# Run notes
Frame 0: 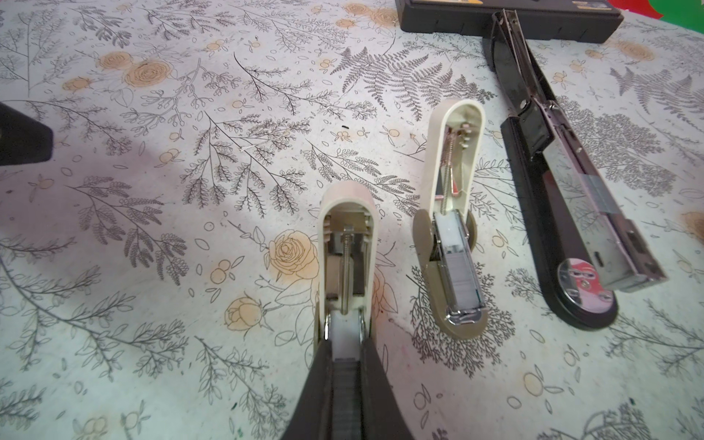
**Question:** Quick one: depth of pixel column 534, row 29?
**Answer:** around 11.1 inches

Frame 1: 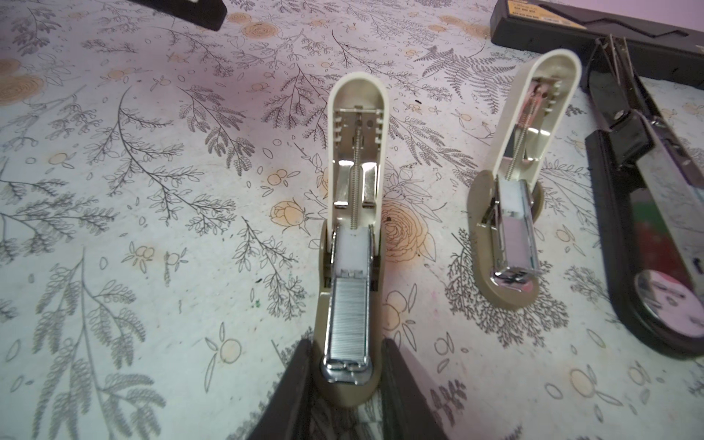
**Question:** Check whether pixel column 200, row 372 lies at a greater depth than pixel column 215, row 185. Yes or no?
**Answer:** no

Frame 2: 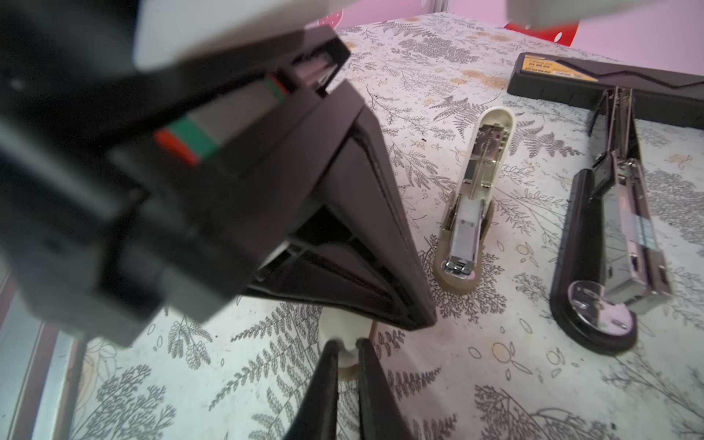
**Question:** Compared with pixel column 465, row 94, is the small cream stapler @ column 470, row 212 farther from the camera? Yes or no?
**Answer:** no

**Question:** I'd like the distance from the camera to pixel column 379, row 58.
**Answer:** around 16.6 inches

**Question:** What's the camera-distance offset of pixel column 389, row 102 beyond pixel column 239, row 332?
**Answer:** around 7.0 inches

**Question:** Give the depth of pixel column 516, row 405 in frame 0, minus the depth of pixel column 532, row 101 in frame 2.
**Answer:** -7.8 inches

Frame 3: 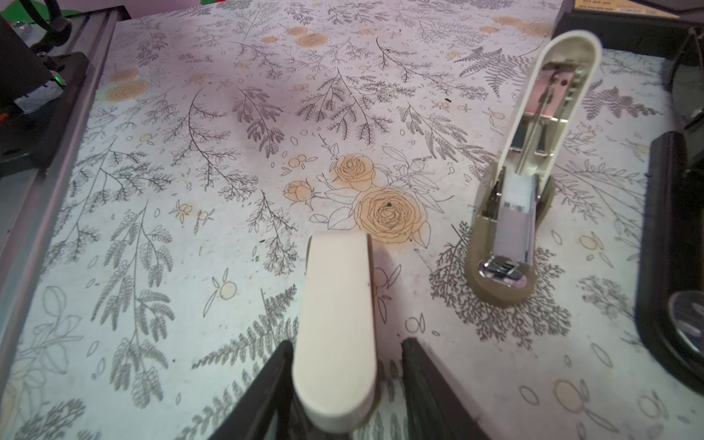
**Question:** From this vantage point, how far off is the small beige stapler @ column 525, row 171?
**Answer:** around 4.8 inches

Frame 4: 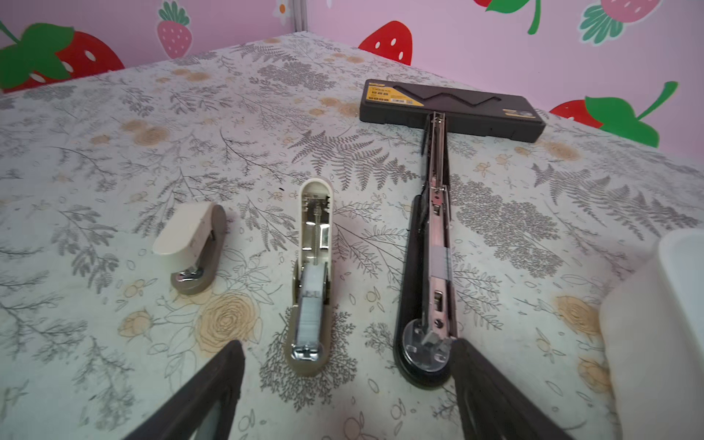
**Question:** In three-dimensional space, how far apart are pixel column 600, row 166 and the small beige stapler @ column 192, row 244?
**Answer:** around 17.8 inches

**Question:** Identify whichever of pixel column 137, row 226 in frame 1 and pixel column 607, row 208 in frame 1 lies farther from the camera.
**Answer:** pixel column 607, row 208 in frame 1

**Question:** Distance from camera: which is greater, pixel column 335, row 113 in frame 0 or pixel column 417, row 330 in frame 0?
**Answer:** pixel column 335, row 113 in frame 0

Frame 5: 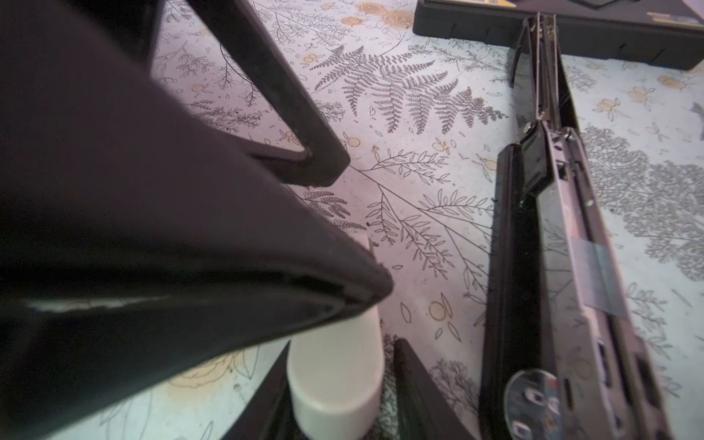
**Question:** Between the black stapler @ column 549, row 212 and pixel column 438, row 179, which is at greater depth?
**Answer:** pixel column 438, row 179

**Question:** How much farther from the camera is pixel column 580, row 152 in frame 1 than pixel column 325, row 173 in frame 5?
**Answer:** 4.0 inches

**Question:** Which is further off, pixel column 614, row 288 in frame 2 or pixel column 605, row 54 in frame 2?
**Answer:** pixel column 605, row 54 in frame 2

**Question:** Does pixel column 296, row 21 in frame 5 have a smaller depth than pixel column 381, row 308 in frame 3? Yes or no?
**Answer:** no

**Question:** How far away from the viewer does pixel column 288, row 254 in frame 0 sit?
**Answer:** around 5.9 inches

